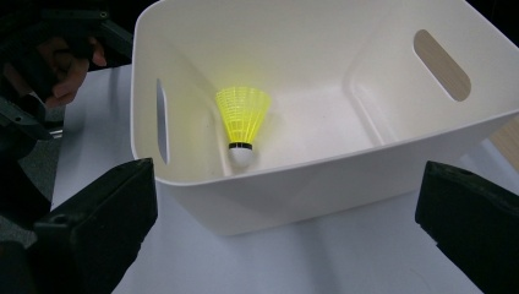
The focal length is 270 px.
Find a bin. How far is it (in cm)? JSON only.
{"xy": [317, 165], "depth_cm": 14.3}
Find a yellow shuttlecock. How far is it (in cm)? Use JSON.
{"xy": [242, 115], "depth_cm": 28.8}
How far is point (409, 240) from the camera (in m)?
0.257
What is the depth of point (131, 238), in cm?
7.3
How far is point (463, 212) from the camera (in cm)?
7.2
